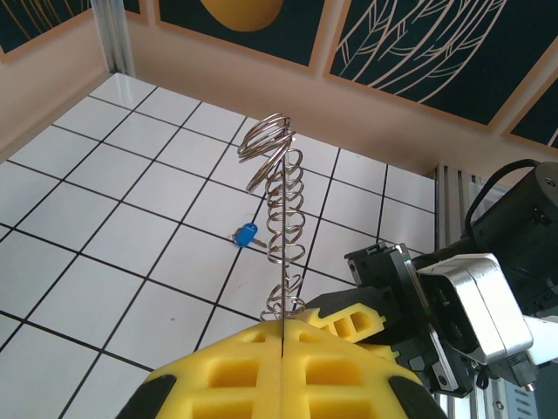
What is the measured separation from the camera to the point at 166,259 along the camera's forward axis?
0.483 metres

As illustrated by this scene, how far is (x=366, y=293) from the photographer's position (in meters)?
0.200

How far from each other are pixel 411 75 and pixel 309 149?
223mm

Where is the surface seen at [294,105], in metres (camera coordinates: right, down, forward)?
(0.036, -0.223, 0.724)

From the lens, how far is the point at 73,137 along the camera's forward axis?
59.2 centimetres

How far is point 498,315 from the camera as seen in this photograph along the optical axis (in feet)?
0.481

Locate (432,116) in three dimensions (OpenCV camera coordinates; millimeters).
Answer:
(295, -181, 654)

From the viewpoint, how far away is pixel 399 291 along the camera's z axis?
0.202 m

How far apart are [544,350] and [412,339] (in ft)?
0.207

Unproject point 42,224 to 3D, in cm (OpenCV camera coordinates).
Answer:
(-33.2, 1.9, 48.2)

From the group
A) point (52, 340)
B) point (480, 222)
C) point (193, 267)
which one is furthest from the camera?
point (193, 267)

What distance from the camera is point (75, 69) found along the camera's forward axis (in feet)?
2.191

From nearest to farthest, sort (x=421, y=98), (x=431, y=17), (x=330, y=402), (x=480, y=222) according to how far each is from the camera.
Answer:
(x=330, y=402), (x=480, y=222), (x=431, y=17), (x=421, y=98)

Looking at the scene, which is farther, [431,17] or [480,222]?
[431,17]

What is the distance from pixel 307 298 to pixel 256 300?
2.81 inches

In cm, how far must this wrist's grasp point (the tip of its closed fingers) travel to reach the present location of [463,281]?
10.1

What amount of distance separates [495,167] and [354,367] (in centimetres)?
76.2

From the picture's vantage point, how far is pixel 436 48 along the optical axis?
569 millimetres

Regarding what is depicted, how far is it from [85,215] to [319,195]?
0.374m

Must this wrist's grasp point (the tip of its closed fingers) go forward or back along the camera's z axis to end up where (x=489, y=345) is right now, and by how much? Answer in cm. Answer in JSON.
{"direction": "forward", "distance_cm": 5.0}

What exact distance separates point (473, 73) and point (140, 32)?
645mm

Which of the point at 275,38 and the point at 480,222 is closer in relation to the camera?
the point at 480,222

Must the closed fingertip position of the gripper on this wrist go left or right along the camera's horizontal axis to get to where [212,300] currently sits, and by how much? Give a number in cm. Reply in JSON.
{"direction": "left", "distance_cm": 8.8}

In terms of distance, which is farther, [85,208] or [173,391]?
[85,208]

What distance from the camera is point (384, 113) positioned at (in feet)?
2.231

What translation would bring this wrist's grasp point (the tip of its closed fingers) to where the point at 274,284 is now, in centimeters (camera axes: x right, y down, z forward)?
(-0.6, 6.8, 39.4)

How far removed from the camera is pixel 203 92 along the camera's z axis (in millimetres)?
764
